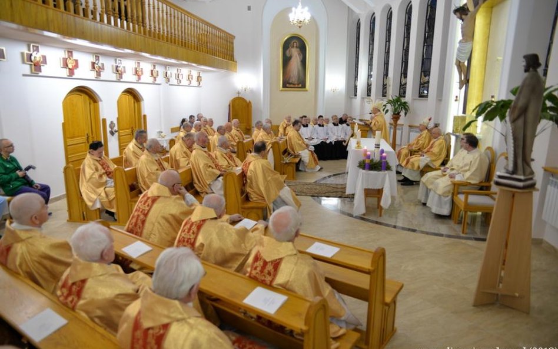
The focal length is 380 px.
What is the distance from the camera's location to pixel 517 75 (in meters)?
5.92

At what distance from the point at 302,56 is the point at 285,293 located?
52.0 ft

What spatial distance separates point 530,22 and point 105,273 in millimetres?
6603

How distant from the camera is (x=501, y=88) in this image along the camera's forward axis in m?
6.20

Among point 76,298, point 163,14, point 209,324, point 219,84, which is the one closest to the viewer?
point 209,324

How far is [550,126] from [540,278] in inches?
77.5

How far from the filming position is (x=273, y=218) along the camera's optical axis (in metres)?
2.56

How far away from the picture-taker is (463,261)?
4.83m

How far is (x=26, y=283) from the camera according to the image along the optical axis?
2.53m

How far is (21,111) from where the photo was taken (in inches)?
261

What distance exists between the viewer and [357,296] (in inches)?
119

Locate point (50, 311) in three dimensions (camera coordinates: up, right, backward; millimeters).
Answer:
(-814, -1363, -2238)

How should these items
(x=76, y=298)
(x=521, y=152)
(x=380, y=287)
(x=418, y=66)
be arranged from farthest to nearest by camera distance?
(x=418, y=66), (x=521, y=152), (x=380, y=287), (x=76, y=298)

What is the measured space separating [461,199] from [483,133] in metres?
2.22

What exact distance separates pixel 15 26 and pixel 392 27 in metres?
11.3

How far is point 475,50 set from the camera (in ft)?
26.6

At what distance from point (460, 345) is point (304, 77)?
15.1 m

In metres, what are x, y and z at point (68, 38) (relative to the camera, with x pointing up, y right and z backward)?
(2.21, -3.41, -6.09)

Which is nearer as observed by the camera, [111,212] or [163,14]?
[111,212]

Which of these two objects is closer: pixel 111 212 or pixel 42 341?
pixel 42 341

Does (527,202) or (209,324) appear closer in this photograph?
(209,324)

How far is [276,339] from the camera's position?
252 centimetres

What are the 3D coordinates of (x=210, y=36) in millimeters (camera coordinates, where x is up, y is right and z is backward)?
(4928, -2443, -13375)
